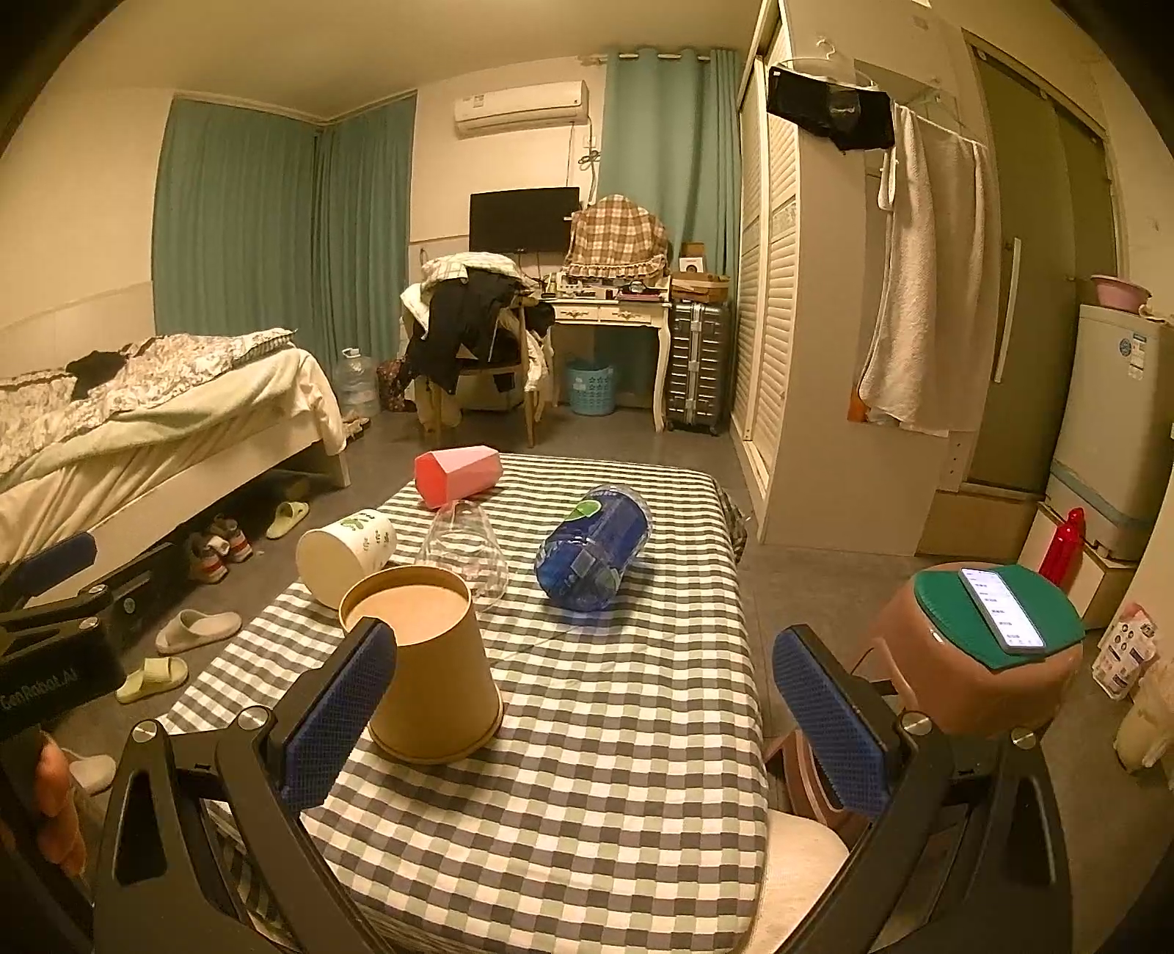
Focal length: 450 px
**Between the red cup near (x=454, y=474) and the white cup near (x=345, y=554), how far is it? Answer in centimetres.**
18.9 cm

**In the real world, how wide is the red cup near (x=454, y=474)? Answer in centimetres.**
5.8 cm

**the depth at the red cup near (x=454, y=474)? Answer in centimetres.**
48.2 cm

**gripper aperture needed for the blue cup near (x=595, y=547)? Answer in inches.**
2.6 in

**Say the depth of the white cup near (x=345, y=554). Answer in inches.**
12.2 in

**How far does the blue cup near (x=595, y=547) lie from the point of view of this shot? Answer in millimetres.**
326 mm

